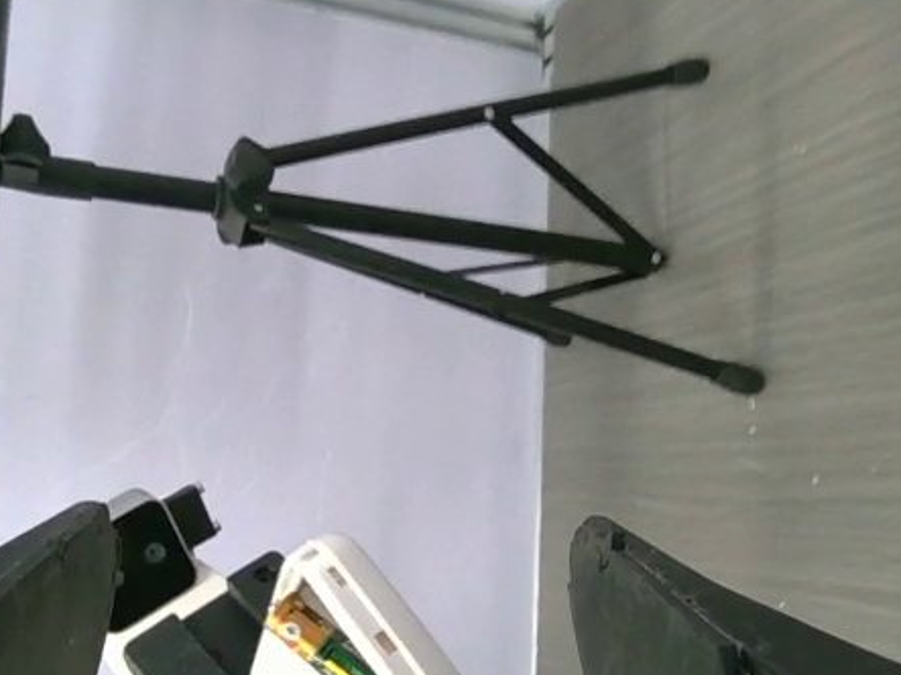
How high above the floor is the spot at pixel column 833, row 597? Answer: 0.000 m
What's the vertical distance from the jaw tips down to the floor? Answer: 0.339 m
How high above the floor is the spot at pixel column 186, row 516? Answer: 0.339 m
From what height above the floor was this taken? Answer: 0.383 m
